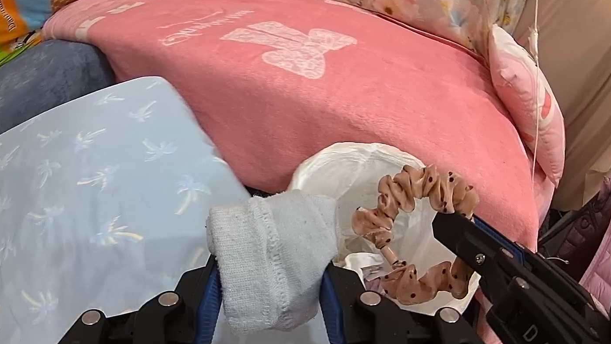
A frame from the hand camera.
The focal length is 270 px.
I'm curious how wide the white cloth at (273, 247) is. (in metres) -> 0.042 metres
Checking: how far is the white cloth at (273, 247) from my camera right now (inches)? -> 3.7 inches
